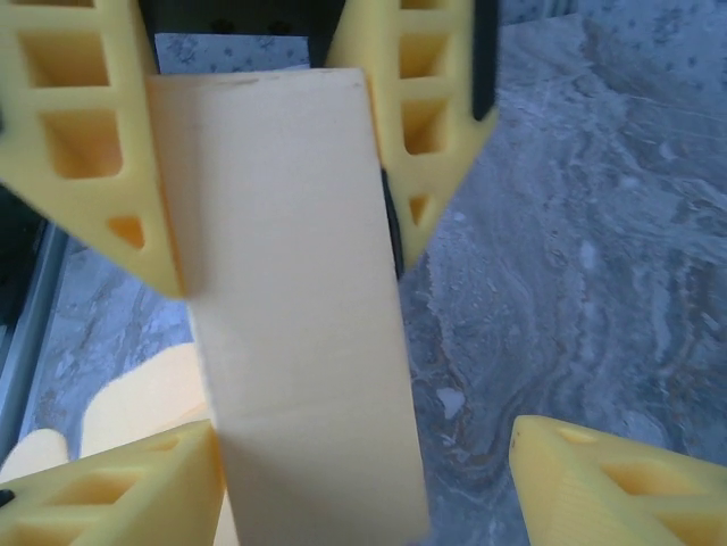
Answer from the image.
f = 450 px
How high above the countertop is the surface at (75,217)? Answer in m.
0.247
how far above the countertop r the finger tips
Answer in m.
0.197
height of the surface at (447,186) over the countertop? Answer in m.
0.233
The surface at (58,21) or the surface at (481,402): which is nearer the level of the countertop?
surface at (481,402)
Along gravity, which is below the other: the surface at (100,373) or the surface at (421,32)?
surface at (100,373)
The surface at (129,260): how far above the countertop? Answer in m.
0.239
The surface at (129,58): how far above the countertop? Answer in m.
0.263
